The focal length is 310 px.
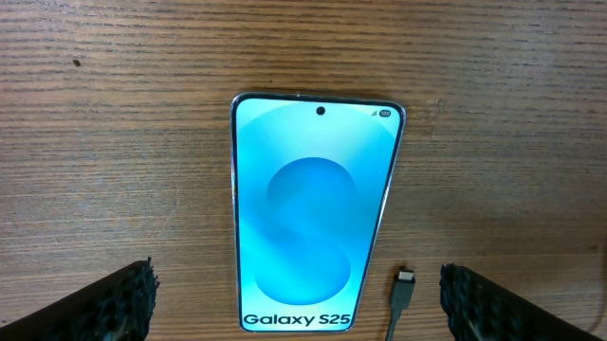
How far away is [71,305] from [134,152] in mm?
81

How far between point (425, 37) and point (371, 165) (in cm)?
5.5

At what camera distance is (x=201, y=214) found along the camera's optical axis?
5.91 inches

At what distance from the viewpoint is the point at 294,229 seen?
0.488ft

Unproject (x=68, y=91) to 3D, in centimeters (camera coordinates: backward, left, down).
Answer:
(-11.8, 9.1, -3.1)

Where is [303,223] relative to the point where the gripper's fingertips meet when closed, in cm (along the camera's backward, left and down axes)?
(-5.2, 0.0, -0.9)

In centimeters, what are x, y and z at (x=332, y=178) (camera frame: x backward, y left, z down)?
(-13.7, -1.3, 0.3)

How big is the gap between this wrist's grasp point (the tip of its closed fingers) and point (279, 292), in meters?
0.08

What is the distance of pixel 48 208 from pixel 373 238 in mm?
155

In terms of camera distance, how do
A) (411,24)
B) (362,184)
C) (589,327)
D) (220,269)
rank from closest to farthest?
(411,24)
(362,184)
(220,269)
(589,327)

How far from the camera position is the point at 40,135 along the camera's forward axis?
0.12 m

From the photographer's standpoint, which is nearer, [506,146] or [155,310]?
[506,146]

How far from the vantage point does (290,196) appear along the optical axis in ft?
0.46

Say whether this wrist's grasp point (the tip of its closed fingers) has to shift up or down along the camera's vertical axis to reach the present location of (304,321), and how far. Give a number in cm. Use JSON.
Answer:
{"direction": "down", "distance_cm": 5.6}

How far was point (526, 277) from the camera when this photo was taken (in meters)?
0.20

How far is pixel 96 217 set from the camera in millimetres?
146

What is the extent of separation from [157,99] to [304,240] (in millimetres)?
91

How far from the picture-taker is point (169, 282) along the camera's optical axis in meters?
0.17

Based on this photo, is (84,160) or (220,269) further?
(220,269)

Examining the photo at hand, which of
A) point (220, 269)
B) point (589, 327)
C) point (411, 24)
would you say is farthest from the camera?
point (589, 327)

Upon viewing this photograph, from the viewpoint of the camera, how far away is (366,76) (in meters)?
0.12

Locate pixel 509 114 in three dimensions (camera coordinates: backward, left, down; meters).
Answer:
(-0.139, -0.094, -0.026)

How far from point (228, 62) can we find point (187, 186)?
2.34 inches

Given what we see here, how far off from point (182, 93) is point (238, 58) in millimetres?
27

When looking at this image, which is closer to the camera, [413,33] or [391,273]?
[413,33]

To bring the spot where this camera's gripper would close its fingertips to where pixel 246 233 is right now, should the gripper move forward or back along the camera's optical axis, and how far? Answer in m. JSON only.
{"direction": "forward", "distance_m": 0.053}

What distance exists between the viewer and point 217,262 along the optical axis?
0.544ft
